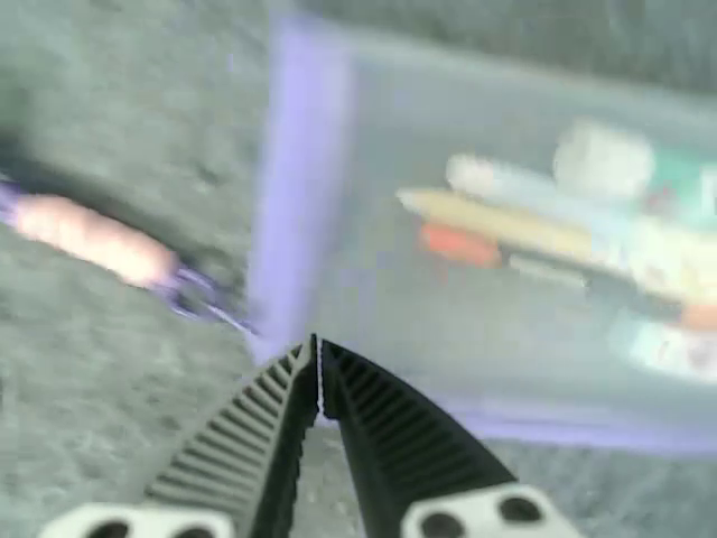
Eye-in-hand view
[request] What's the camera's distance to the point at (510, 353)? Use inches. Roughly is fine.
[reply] Around 8 in
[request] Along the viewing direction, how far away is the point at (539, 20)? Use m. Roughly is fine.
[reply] Around 0.16 m
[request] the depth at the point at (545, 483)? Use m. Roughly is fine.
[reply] Around 0.22 m
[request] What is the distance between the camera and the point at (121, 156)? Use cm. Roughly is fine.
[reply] Around 16 cm
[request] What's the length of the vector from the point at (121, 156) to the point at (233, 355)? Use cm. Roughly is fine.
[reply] Around 8 cm
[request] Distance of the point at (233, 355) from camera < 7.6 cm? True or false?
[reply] False
